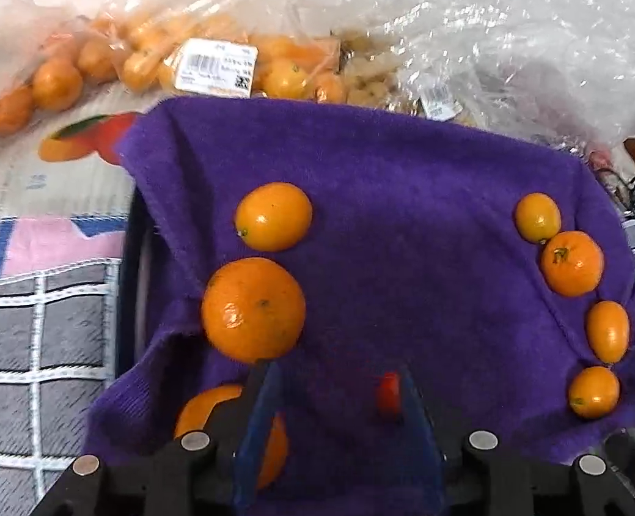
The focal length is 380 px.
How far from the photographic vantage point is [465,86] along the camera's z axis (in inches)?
9.09

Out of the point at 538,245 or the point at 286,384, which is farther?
the point at 538,245

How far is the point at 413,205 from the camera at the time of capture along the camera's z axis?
0.725 ft

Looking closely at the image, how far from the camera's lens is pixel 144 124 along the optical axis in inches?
6.56

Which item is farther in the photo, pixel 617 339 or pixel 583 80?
pixel 583 80

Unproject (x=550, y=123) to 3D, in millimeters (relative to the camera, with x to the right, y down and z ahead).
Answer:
(193, -115, 256)

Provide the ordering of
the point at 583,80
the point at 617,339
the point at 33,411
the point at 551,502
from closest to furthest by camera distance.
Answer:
1. the point at 551,502
2. the point at 33,411
3. the point at 617,339
4. the point at 583,80

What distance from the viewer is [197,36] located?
0.215m

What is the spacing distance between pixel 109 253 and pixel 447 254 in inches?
7.16

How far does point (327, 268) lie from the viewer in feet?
0.610

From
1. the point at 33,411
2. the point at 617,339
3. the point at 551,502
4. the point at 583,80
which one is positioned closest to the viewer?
the point at 551,502

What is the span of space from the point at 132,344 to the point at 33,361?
6.3 cm

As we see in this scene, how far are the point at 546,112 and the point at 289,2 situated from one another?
8.34 inches

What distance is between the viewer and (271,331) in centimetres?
13.8

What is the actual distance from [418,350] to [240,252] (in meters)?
0.098

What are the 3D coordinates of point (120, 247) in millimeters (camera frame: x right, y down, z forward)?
(-98, -6, 168)

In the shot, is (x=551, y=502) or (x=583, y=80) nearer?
(x=551, y=502)

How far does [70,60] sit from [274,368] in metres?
0.261

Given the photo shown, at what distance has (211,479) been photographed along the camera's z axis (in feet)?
0.220

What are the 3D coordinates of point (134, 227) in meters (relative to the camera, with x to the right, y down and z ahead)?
(-0.076, -0.013, 0.144)

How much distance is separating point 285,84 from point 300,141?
0.152ft

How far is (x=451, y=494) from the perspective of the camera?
6.2 centimetres

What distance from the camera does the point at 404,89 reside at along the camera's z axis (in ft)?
0.773
